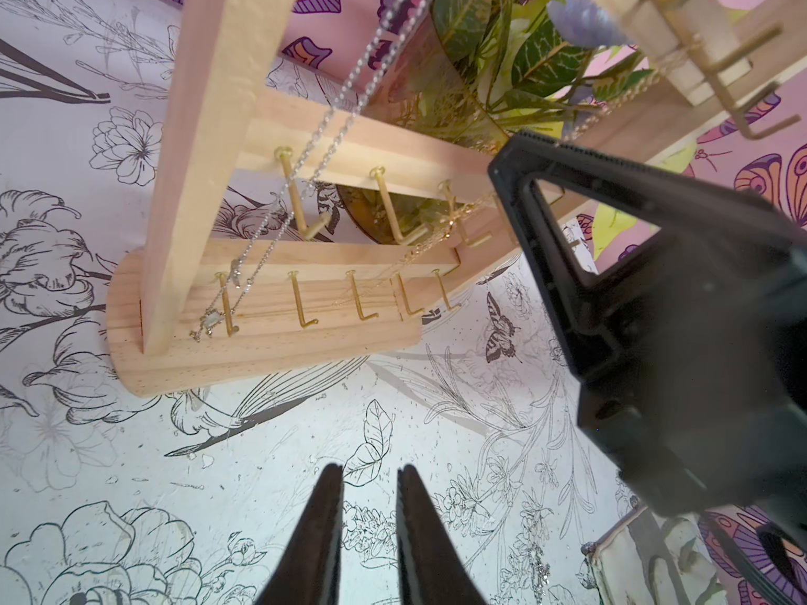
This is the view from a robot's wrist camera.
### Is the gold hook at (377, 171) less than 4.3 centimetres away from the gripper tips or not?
No

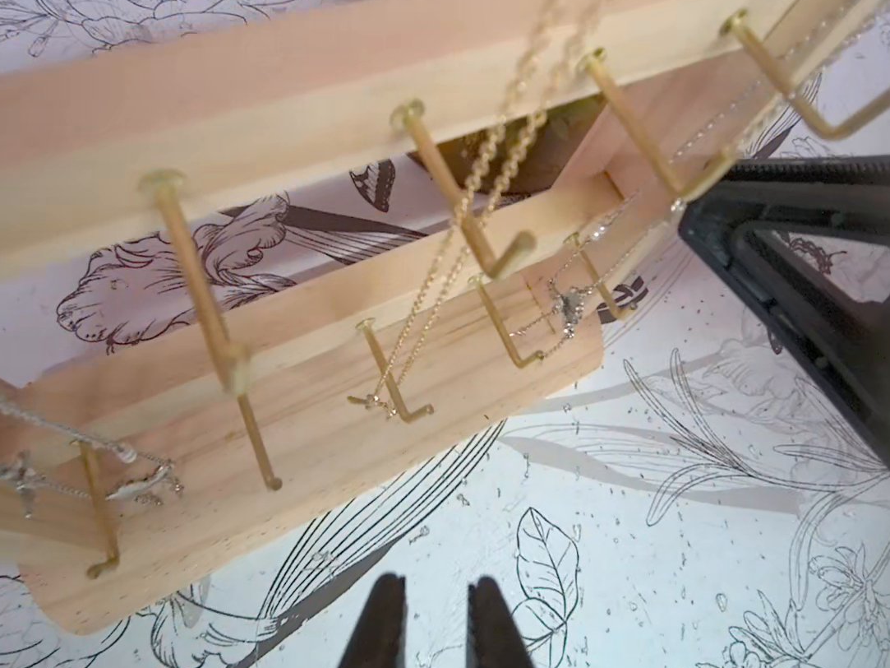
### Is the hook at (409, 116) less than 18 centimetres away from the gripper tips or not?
Yes

